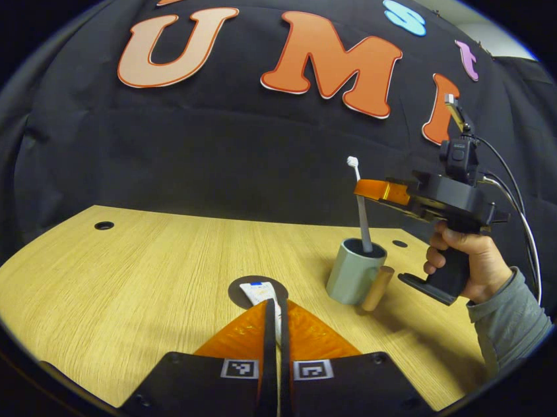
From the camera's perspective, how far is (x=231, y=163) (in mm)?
630

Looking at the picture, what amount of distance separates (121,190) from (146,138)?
9.76 inches

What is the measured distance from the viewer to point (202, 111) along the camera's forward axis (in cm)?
53.8

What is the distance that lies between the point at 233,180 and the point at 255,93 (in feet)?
1.046

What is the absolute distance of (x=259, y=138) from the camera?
0.601 metres

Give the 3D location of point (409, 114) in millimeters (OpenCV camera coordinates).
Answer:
(492, -404, 608)

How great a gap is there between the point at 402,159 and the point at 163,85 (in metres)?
0.878

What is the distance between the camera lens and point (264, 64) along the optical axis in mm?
485

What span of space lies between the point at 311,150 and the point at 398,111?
1.289ft

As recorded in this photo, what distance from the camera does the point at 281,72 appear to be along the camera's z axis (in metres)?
0.504

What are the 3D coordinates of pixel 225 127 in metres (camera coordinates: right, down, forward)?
(-0.158, -0.275, 0.574)

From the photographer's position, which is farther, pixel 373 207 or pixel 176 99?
pixel 373 207

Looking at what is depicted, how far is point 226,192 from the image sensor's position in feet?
2.199

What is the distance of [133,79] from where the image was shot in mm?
431

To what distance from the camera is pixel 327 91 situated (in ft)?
1.803

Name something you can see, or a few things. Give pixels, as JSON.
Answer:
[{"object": "toothpaste", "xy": [259, 293]}, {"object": "cup", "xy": [355, 272]}]
